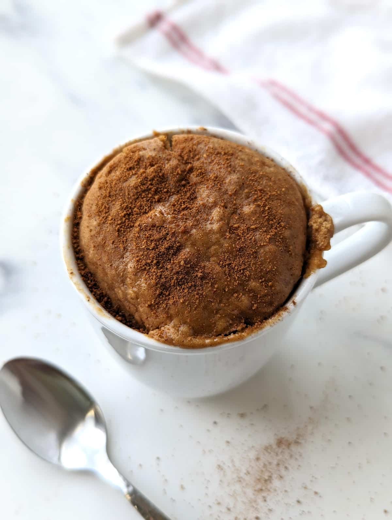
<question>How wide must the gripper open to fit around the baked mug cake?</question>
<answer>~8.5 cm.</answer>
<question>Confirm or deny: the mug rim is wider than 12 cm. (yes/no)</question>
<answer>No.</answer>
